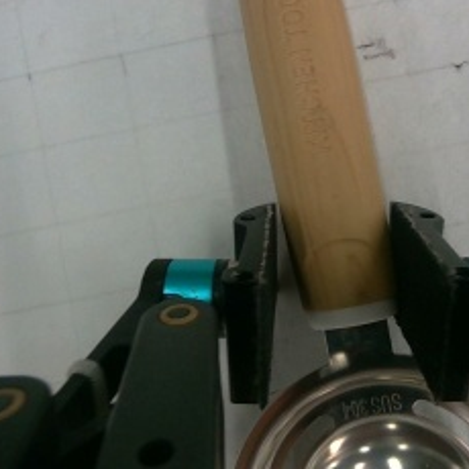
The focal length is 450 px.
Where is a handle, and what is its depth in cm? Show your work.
Pixel: (325, 133)
Edges: (269, 151), (371, 130)
Size in pixels = √((371 − 269)² + (151 − 130)²) = 104 px
Real size ≈ 2.0 cm
Distance from the camera = focal length × real size ÷ size in pixels = 450 × 2.0 ÷ 104 = 8.7 cm
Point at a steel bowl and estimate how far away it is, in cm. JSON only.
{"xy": [370, 435], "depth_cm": 9.4}
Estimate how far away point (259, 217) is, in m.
0.09
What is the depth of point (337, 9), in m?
0.09
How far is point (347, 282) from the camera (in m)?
0.08
